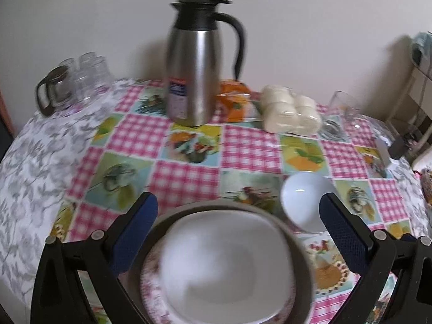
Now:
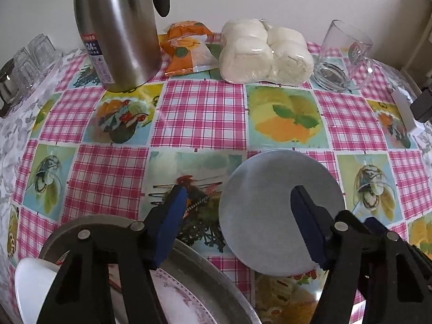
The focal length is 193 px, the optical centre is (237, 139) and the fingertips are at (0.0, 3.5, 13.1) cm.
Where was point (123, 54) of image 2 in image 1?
[197, 99]
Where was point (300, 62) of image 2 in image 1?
[313, 121]
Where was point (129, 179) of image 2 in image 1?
[206, 187]
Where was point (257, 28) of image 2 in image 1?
[287, 95]
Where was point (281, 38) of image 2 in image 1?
[302, 104]
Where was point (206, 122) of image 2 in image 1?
[256, 156]
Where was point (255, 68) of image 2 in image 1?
[286, 124]
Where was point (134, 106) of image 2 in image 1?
[204, 139]
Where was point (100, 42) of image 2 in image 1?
[187, 87]
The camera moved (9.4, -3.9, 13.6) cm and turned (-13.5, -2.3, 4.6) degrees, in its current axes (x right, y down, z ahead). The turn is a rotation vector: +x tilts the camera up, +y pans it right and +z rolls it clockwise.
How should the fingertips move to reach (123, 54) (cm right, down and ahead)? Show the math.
In image 1: (197, 99)
Lens distortion: too large to triangulate
Estimated depth ≈ 22.3 cm
Right of the camera ≈ -16.6 cm
Down from the camera ≈ -12.3 cm
Offset = (right, down, depth) − fingertips = (-16.6, -12.3, 22.3) − (0.0, 3.5, 13.1) = (-16.6, -15.8, 9.2) cm
Between the fingers? no
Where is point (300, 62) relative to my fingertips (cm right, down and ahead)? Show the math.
In image 1: (313, 121)
Lens distortion: too large to triangulate
Estimated depth ≈ 25.4 cm
Right of the camera ≈ 9.2 cm
Down from the camera ≈ -11.3 cm
Offset = (right, down, depth) − fingertips = (9.2, -11.3, 25.4) − (0.0, 3.5, 13.1) = (9.2, -14.8, 12.3) cm
Between the fingers? no
